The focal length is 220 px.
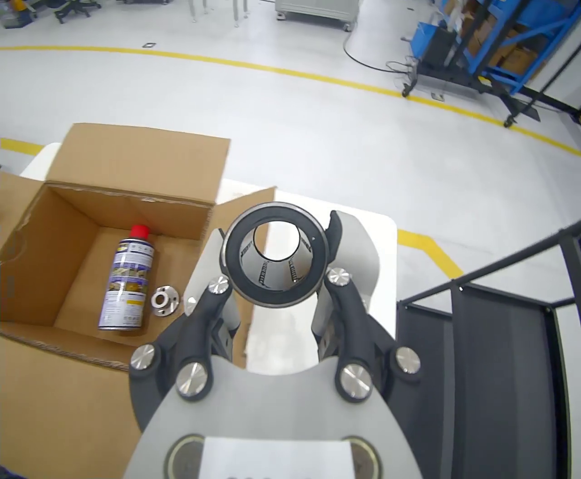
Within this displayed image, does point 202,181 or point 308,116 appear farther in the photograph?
point 308,116

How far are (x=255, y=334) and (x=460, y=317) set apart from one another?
662mm

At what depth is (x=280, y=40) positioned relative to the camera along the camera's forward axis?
8.334ft

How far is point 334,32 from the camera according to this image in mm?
2823

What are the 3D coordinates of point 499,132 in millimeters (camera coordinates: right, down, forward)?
(2350, -1032, 2063)

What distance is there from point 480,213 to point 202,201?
6.543ft

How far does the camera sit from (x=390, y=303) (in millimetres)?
436

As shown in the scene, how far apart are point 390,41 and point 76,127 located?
4.072 meters

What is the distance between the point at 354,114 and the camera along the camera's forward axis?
1.926 m

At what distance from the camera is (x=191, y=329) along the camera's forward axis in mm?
70

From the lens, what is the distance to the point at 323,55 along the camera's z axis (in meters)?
2.448

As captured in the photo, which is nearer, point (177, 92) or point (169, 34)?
point (177, 92)

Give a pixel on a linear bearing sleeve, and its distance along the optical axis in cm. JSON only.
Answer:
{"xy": [291, 271], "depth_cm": 11.7}

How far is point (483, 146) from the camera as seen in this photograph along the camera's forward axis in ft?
6.274

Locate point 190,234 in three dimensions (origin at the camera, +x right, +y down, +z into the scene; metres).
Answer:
(-0.182, 0.010, 0.439)

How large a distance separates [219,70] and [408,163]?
1991 millimetres

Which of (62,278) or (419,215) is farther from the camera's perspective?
(419,215)

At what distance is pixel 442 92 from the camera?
2329 mm
